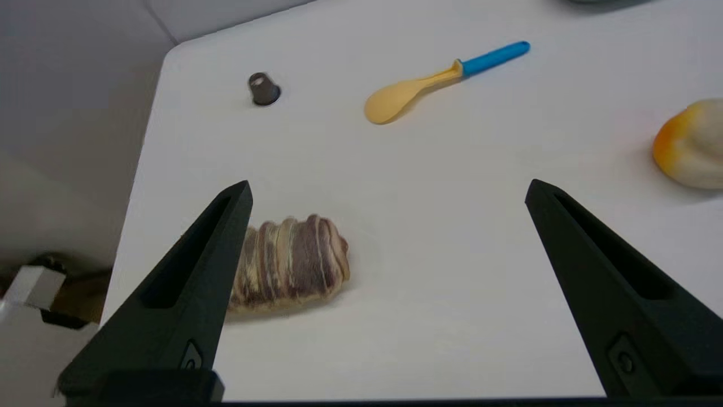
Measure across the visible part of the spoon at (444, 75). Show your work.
Physical span: about 14.2 cm
Edge pixels: (365, 115), (493, 51)
Span in pixels = sqrt((493 - 365)^2 + (115 - 51)^2) = 143 px
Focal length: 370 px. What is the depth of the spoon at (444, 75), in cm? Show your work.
Distance = focal length * physical span / span in pixels = 370 * 14.2 / 143 = 36.7 cm
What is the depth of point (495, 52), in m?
0.358
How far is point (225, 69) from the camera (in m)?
0.460
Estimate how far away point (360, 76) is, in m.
0.398
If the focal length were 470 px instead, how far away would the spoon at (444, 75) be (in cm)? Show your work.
Distance = focal length * physical span / span in pixels = 470 * 14.2 / 143 = 46.7 cm
